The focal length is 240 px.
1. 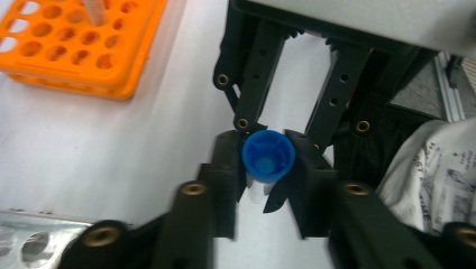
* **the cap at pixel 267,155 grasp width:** 0.8 in
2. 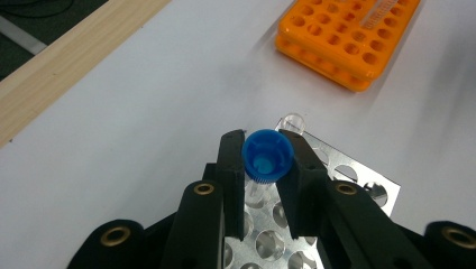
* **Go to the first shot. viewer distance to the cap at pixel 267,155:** 3.8 in
